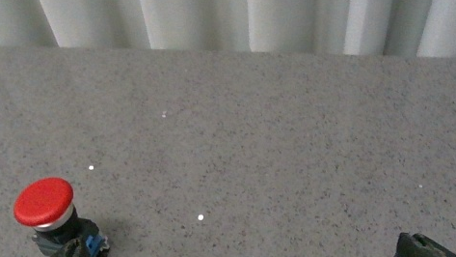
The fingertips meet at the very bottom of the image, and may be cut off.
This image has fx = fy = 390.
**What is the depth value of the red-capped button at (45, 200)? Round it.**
24 cm

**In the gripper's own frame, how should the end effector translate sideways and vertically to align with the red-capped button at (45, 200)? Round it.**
Left 11 cm / down 7 cm

